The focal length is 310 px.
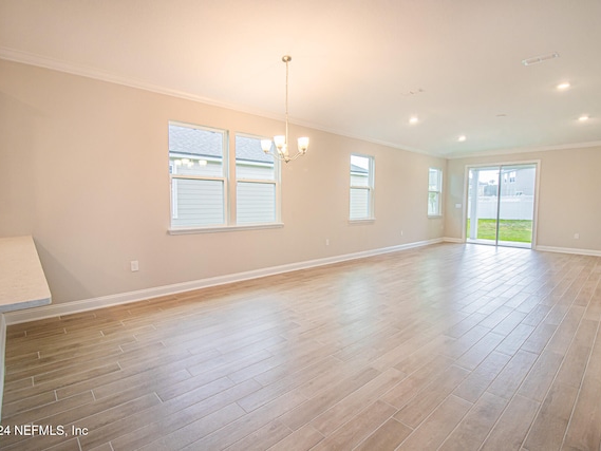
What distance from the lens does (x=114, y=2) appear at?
92.0 inches

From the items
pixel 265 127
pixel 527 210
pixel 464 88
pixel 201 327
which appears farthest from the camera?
pixel 527 210

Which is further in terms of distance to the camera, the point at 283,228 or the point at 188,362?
the point at 283,228

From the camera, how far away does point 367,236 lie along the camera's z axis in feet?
22.7

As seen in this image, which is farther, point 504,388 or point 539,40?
point 539,40

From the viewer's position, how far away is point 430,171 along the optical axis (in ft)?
29.2

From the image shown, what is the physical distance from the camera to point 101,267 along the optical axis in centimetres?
362

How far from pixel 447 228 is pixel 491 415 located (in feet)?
28.0

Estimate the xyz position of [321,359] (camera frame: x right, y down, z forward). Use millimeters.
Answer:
(169, 1048, 2393)

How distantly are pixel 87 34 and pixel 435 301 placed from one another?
14.9 feet

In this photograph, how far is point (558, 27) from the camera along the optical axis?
250cm

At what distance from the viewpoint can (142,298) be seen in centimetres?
389

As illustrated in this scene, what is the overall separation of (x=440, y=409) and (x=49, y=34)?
4.24 meters

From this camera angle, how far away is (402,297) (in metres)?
3.92

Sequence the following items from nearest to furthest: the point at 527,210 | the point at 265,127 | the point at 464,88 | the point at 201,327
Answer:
the point at 201,327 < the point at 464,88 < the point at 265,127 < the point at 527,210

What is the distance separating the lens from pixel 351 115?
5.13m

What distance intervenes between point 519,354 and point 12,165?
4936mm

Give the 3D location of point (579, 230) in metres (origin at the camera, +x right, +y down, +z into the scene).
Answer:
(6.69, 0.12, 7.14)

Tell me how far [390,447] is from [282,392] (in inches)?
29.0

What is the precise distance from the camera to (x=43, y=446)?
1.58 meters

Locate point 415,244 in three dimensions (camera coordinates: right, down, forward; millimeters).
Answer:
(3187, 521, 8359)

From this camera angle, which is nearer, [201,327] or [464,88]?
[201,327]

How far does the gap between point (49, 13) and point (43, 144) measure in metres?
1.30
